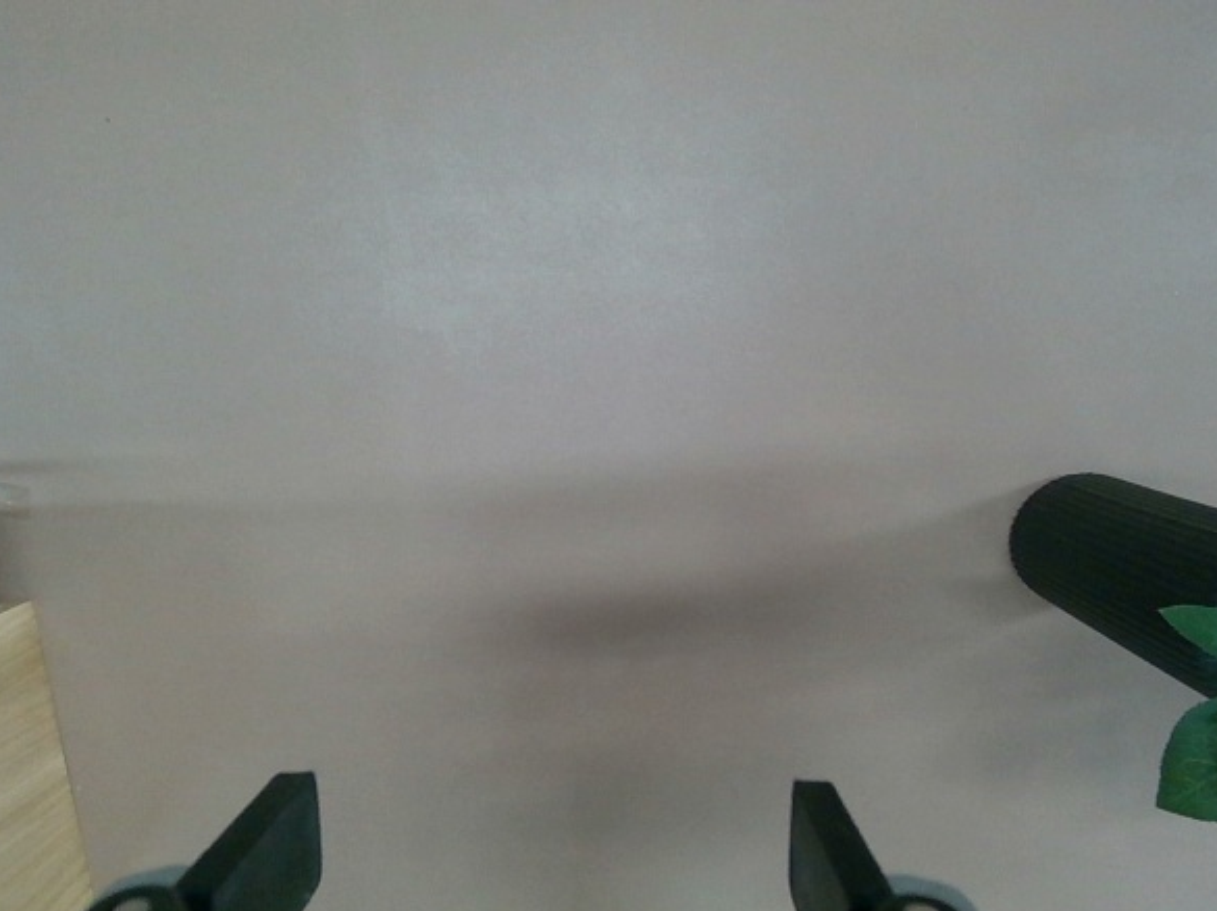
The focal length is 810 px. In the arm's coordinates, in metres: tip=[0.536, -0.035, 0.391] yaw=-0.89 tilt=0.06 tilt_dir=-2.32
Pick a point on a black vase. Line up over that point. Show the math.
Black vase: at (1111, 550)
Where the gripper would land: (588, 493)
Gap right in the image ≈ 0.295 m
Gap up in the image ≈ -0.019 m
Image right, in the arm's axes = (cos(yaw), sin(yaw)) = (cos(-0.89), sin(-0.89)) = (0.629, -0.777)
Image up, in the arm's axes = (-sin(yaw), cos(yaw)) = (0.777, 0.629)
Move = gap right × image right + gap up × image up = 0.295 × (0.629, -0.777) + (-0.019) × (0.777, 0.629) = (0.171, -0.241) m
Goal = tip + move = (0.536, -0.035) + (0.171, -0.241) = (0.707, -0.276) m
Distance to move = √(0.171² + (-0.241)²) = 0.296 m
Lined up before the move (within 0.02 m)? 0.296 ≥ 0.02, so no
